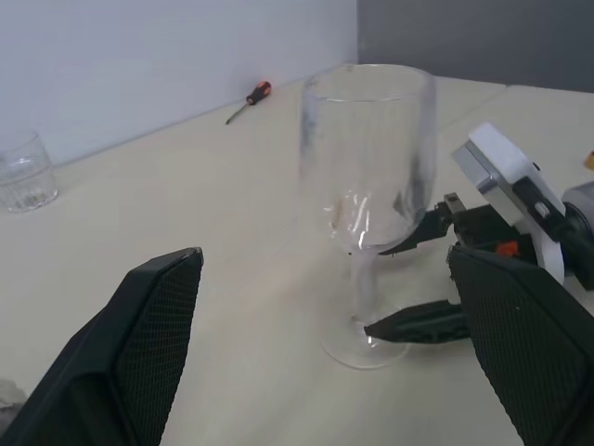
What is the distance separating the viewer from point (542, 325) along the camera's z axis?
0.065 metres

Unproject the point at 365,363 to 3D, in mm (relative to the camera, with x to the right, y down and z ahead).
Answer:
(46, 92, 240)

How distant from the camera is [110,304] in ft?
0.224

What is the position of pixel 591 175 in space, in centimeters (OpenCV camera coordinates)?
(31.9, -5.3, 38.8)

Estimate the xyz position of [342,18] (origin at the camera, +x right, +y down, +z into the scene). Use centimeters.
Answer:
(10.7, -47.7, 83.7)

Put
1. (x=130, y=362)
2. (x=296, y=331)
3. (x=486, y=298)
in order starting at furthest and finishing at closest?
1. (x=296, y=331)
2. (x=486, y=298)
3. (x=130, y=362)

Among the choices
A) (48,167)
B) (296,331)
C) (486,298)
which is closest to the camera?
(486,298)

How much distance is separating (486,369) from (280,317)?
0.207 m

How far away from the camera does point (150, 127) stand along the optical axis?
622 millimetres

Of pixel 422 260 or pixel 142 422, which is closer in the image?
pixel 142 422

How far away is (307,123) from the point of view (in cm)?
17.6

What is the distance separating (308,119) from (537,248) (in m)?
0.142

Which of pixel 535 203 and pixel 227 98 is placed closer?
pixel 535 203

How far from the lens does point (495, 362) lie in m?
0.080

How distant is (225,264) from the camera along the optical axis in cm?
33.5

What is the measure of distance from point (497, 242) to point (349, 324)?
0.115m

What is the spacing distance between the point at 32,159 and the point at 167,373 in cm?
47.4

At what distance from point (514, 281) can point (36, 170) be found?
511 mm

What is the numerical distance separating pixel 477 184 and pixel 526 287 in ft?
0.445

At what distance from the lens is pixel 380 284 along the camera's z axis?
0.292 meters

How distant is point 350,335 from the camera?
0.259 m

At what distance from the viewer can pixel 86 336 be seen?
6.2 centimetres

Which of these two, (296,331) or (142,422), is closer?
(142,422)
